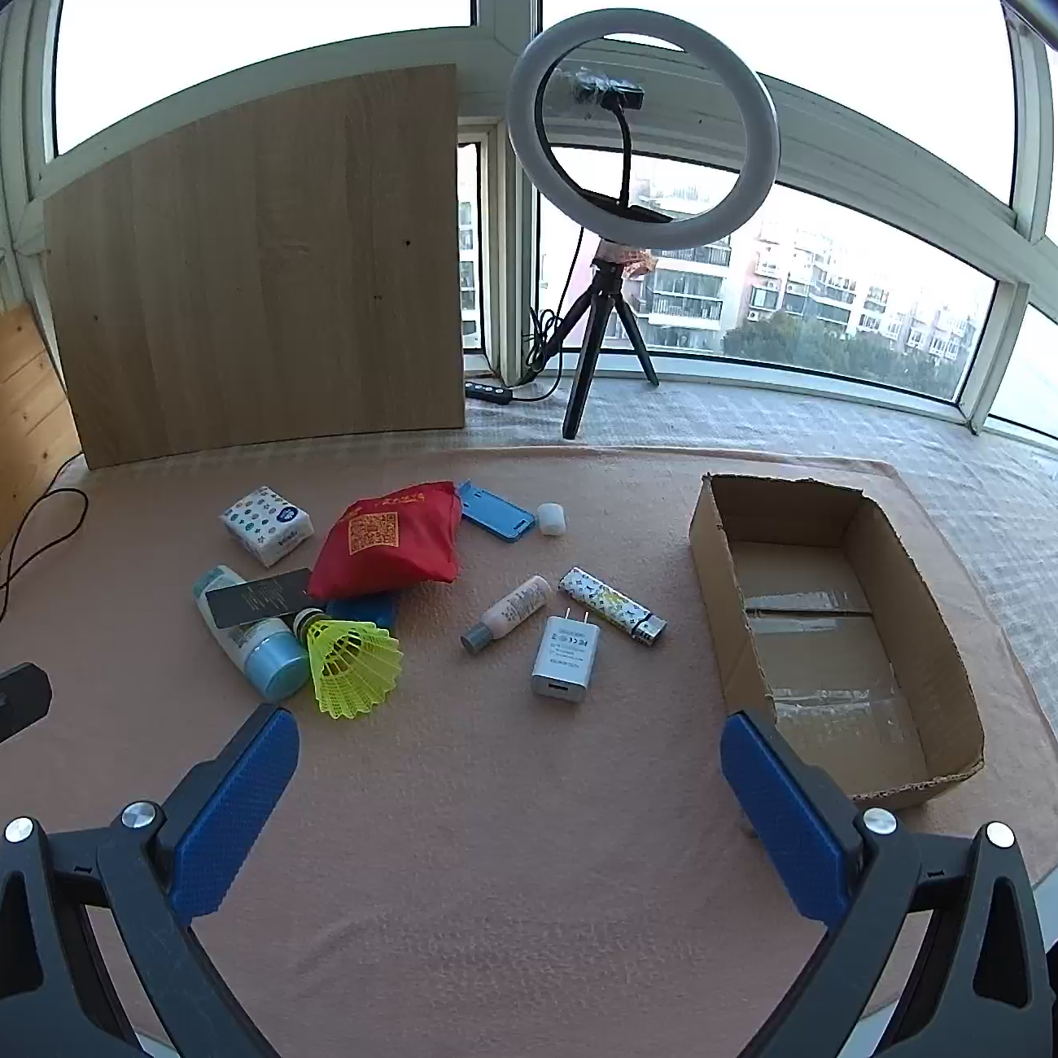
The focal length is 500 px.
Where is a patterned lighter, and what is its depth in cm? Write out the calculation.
Location: (609, 605)
Edges: (565, 575), (658, 636)
Apparent size = √((658 − 565)² + (636 − 575)²) = 111 px
Physical size ≈ 8.1 cm
Distance from the camera = focal length × physical size / apparent size = 500 × 8.1 / 111 = 36.5 cm
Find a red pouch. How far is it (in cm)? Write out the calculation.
Location: (390, 534)
Edges: (321, 550), (456, 529)
Apparent size = √((456 − 321)² + (550 − 529)²) = 137 px
Physical size ≈ 9.8 cm
Distance from the camera = focal length × physical size / apparent size = 500 × 9.8 / 137 = 35.8 cm
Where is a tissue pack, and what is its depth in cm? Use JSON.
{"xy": [266, 525], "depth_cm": 38.4}
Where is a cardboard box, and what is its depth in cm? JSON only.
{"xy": [839, 627], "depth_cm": 33.3}
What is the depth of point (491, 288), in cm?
53.5
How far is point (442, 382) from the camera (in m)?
0.51
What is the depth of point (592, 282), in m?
0.48
